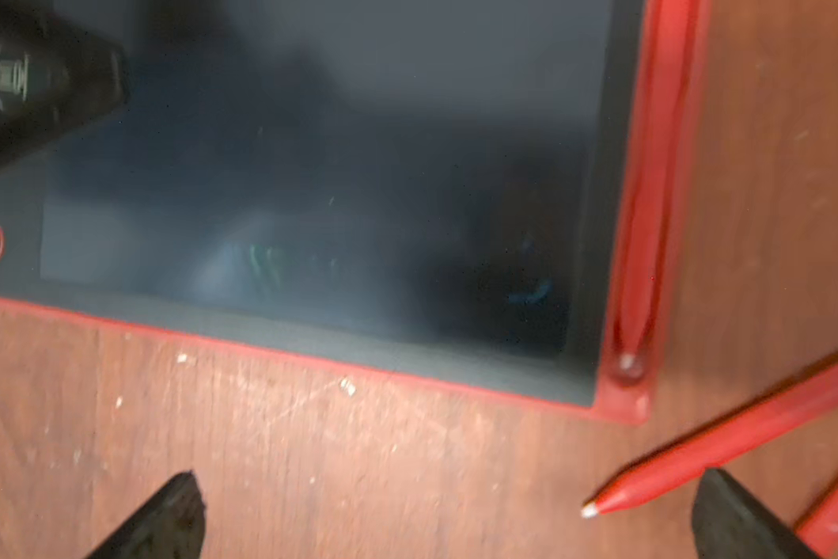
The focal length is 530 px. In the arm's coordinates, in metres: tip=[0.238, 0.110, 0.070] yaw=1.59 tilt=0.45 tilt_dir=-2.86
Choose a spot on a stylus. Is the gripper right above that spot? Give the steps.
Stylus: at (795, 408)
Where the gripper would land: (484, 385)
Error right in the image ~ 0.083 m
Error up in the image ~ -0.001 m
Image right, in the arm's axes = (cos(yaw), sin(yaw)) = (cos(1.59), sin(1.59)) = (-0.019, 1.000)
Image up, in the arm's axes = (-sin(yaw), cos(yaw)) = (-1.000, -0.019)
Move = error right * image right + error up * image up = 0.083 * (-0.019, 1.000) + (-0.001) * (-1.000, -0.019) = (-0.001, 0.083) m
Target = tip + move = (0.238, 0.110) + (-0.001, 0.083) = (0.237, 0.193) m
Length of the move = sqrt((-0.001)**2 + 0.083**2) = 0.083 m
Lined up (within 0.02 m)? 0.083 >= 0.02, so no
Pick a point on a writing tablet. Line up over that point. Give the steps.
Writing tablet: at (327, 105)
Where the gripper would land: (484, 385)
Error right in the image ~ -0.046 m
Error up in the image ~ 0.075 m
Image right, in the arm's axes = (cos(yaw), sin(yaw)) = (cos(1.59), sin(1.59)) = (-0.019, 1.000)
Image up, in the arm's axes = (-sin(yaw), cos(yaw)) = (-1.000, -0.019)
Move = error right * image right + error up * image up = -0.046 * (-0.019, 1.000) + 0.075 * (-1.000, -0.019) = (-0.074, -0.047) m
Target = tip + move = (0.238, 0.110) + (-0.074, -0.047) = (0.164, 0.063) m
Length of the move = sqrt((-0.074)**2 + (-0.047)**2) = 0.088 m
Lined up already (within 0.02 m)? 0.088 >= 0.02, so no
